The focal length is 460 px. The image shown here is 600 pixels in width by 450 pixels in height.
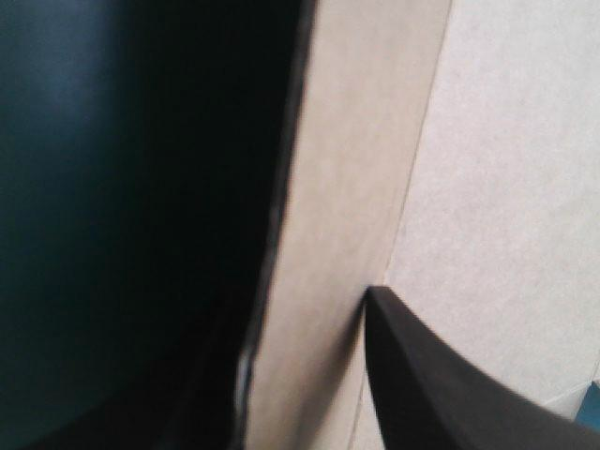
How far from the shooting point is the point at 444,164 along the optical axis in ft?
0.469

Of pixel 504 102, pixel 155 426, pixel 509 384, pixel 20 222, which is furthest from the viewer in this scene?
pixel 509 384

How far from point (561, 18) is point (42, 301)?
0.166 metres

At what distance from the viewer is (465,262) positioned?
0.544 feet

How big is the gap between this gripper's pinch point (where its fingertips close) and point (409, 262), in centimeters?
4.8

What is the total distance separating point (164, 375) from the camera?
0.080 meters

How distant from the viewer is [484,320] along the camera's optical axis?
18.6 centimetres

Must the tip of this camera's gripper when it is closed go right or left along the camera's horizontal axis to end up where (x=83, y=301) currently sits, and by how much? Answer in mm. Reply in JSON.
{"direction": "left", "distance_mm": 51}

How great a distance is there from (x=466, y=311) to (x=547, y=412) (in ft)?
0.382

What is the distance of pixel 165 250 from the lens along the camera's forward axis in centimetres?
11.3

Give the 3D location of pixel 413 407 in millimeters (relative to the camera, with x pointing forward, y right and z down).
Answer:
(77, 19, 34)

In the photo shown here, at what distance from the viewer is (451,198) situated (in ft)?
0.492

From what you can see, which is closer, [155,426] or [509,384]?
[155,426]

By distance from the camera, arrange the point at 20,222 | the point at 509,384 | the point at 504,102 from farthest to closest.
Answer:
1. the point at 509,384
2. the point at 504,102
3. the point at 20,222

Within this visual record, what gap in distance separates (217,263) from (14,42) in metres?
0.064

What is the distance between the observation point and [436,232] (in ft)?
0.499

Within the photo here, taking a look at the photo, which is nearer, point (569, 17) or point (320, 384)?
point (320, 384)

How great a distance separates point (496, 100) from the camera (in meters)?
0.144

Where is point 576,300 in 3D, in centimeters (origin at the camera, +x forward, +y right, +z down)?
(22.2, 13.3, 4.7)

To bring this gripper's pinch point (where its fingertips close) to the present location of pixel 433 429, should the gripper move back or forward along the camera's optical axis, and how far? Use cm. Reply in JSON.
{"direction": "back", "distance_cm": 5.4}

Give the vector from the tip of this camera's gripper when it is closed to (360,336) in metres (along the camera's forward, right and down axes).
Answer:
(0.007, 0.016, 0.005)

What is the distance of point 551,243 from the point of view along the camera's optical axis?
7.53 inches

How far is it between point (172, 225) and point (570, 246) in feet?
0.566

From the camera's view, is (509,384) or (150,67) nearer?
(150,67)

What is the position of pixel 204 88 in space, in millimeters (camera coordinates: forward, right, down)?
(105, -21, -26)

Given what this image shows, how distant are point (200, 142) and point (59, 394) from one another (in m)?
0.069

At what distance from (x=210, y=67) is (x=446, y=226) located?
0.305 ft
